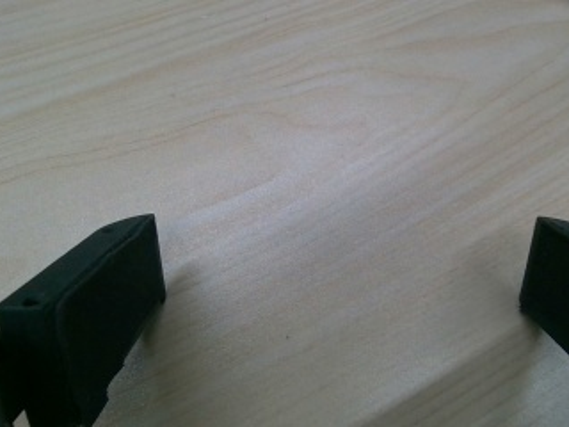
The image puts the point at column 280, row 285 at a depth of 10 cm.
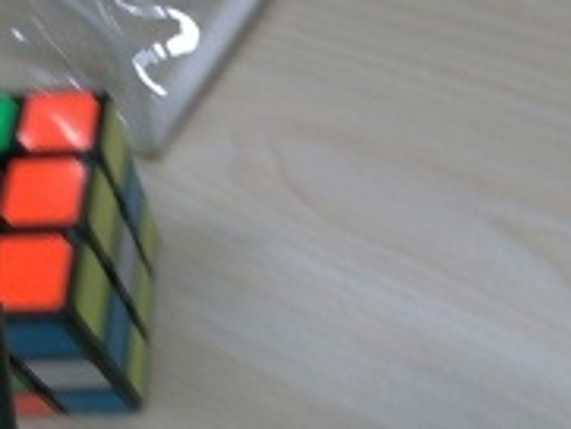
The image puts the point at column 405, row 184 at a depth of 20 cm.
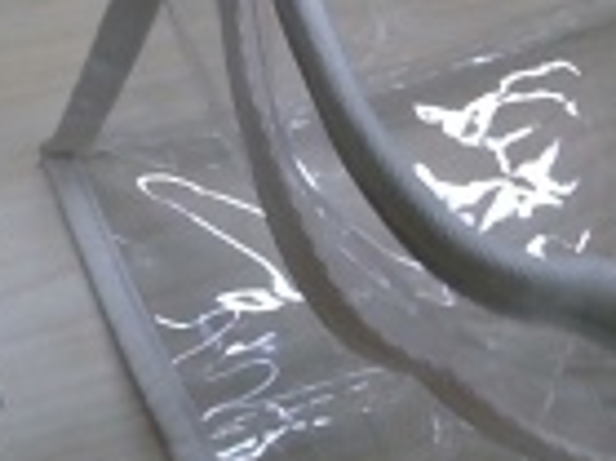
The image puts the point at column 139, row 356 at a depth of 27 cm.
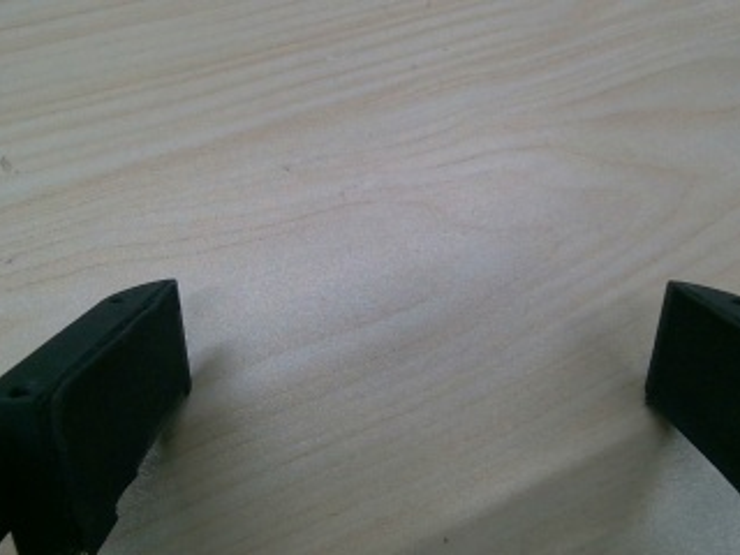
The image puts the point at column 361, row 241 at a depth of 12 cm.
